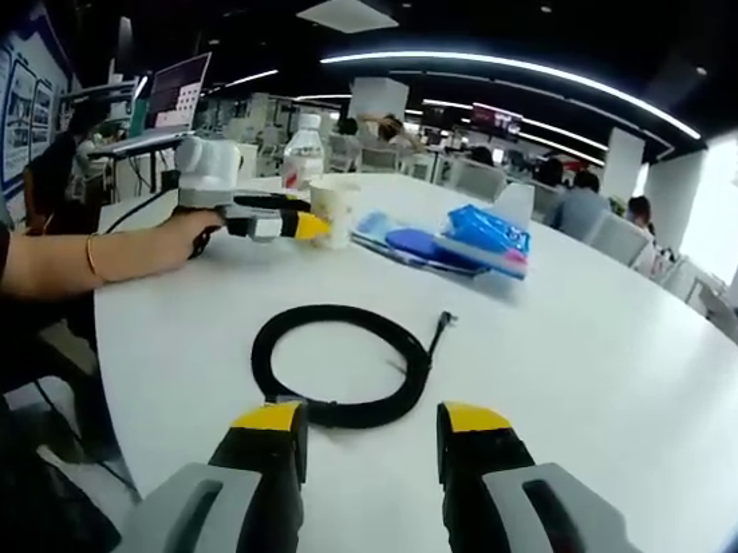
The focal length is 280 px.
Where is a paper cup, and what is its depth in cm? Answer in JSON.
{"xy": [332, 197], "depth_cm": 34.0}
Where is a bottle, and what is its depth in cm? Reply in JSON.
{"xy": [303, 153], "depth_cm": 36.9}
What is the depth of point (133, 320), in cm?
19.2
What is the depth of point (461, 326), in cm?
27.1
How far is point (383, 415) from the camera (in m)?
0.162
